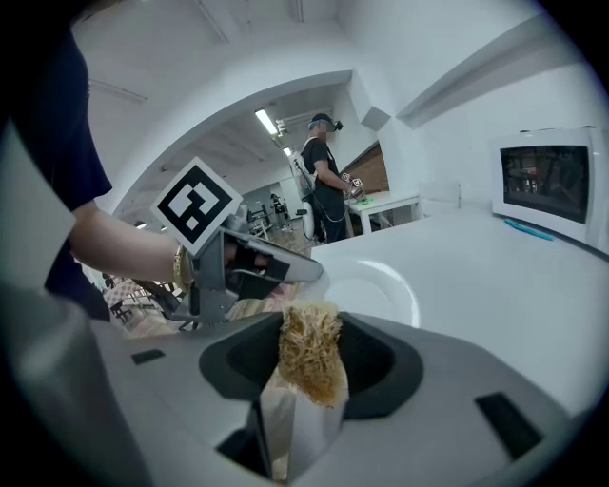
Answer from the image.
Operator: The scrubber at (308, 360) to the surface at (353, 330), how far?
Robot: About 4.3 centimeters, straight-line.
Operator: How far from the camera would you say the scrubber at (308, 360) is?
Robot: I'd say 8.8 centimeters.
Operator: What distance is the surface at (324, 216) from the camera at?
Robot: Close to 124.8 centimeters.
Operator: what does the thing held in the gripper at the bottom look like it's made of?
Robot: tangled straw-like fibres
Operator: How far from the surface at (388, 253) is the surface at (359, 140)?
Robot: The distance is about 249.1 centimeters.
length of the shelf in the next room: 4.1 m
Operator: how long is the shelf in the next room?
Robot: the shelf in the next room is 4.1 m long.
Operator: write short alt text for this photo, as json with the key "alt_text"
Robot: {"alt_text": "fisheye view from a gripper holding a bundle of tan fibres near a white plate, with a person working at a table in the background"}
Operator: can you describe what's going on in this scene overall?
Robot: a gripper in the foreground holds a tan fibrous bundle near a white plate on a white table, and someone's arm beside it works a second gripper with a black and white marker on it. further back, a person in dark clothes and a cap stands at another table. there's a white appliance with a dark window on the right, and the room has white walls and ceiling lights.
